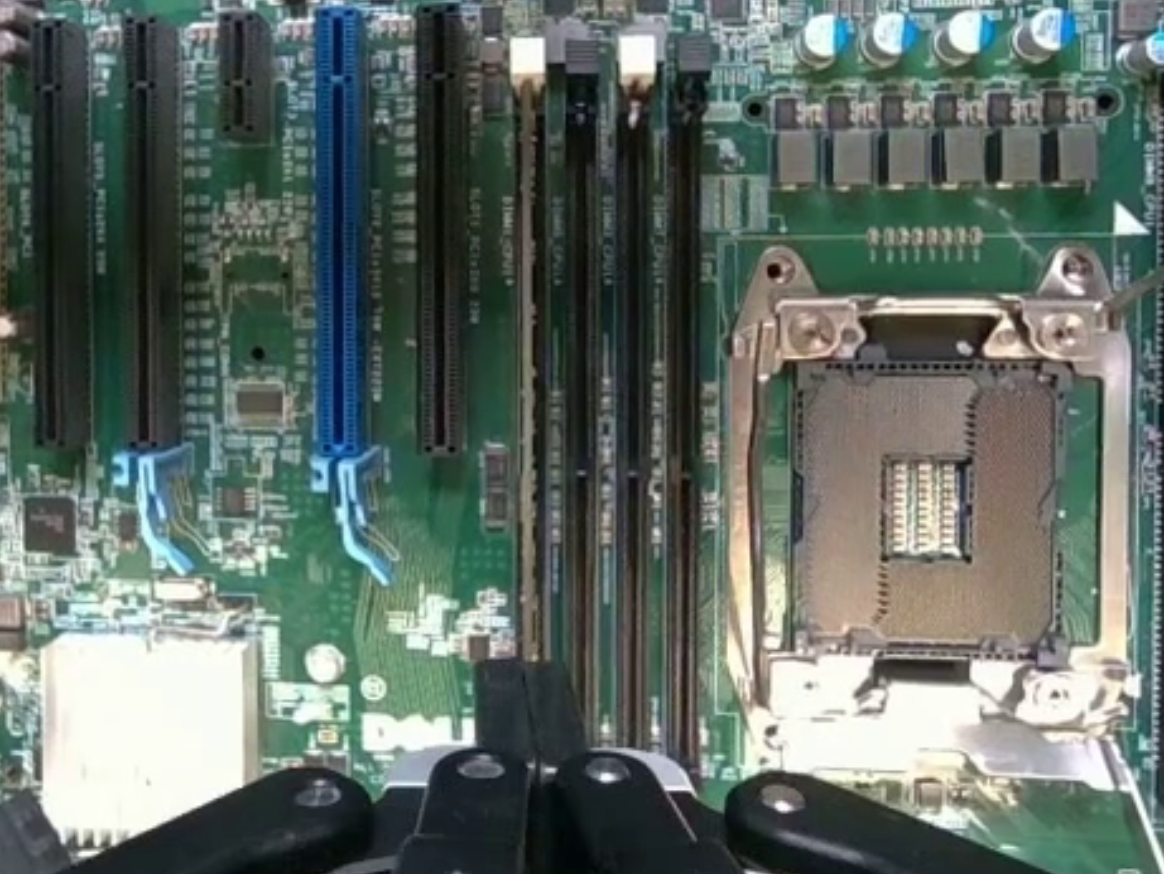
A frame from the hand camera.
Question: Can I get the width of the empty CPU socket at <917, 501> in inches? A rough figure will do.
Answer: Maybe 2 inches.

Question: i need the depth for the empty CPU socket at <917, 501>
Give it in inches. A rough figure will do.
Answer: Approximately 8 inches.

